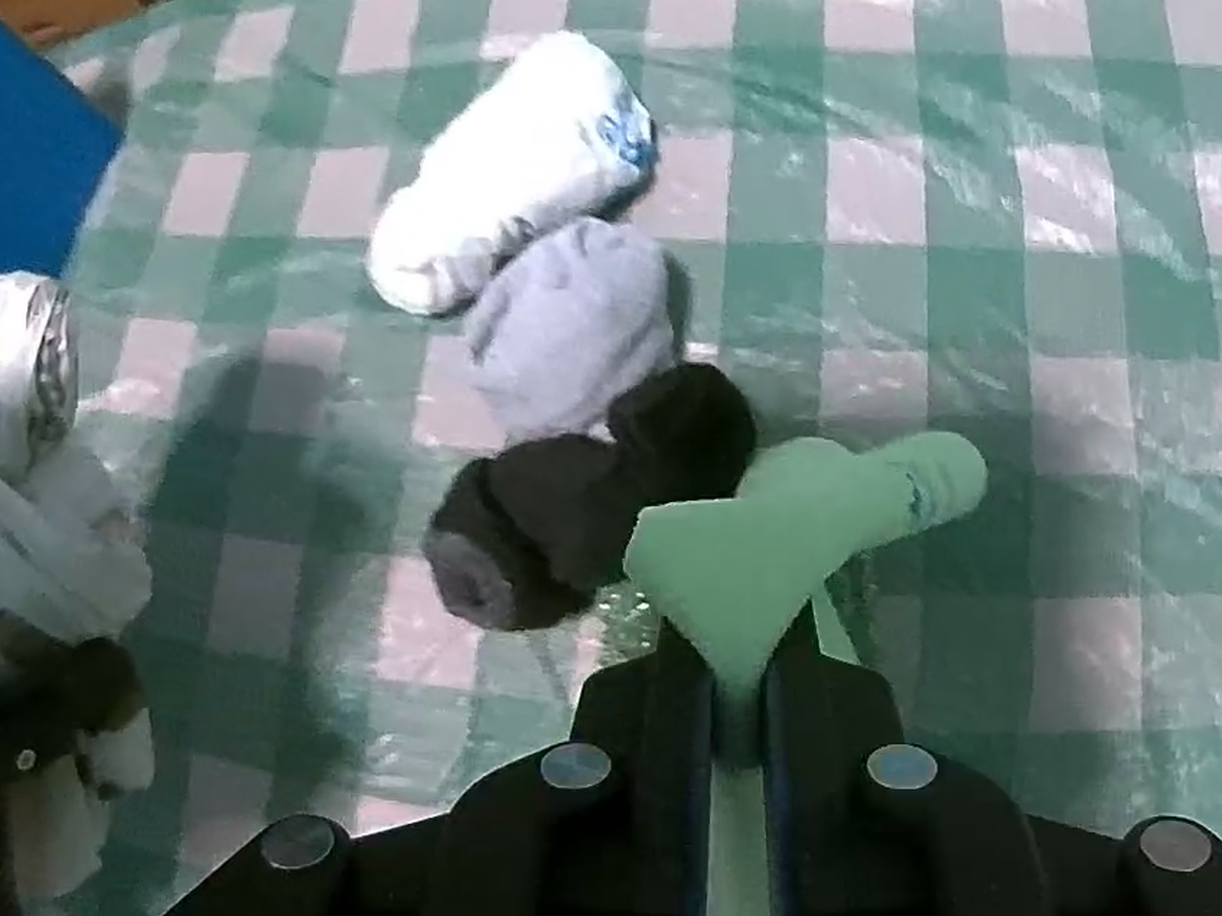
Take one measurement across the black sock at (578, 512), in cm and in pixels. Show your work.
Physical size: about 8.6 cm
Opposite edges: (436, 582), (756, 427)
Size in pixels = sqrt((756 - 436)^2 + (582 - 427)^2) = 356 px
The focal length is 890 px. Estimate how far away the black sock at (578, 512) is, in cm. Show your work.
Distance from the camera = focal length * physical size / size in pixels = 890 * 8.6 / 356 = 21.5 cm
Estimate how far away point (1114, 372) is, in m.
0.235
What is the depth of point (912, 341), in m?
0.248
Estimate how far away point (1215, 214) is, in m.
0.244
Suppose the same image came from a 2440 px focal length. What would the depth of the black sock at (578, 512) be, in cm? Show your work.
Distance from the camera = focal length * physical size / size in pixels = 2440 * 8.6 / 356 = 58.9 cm
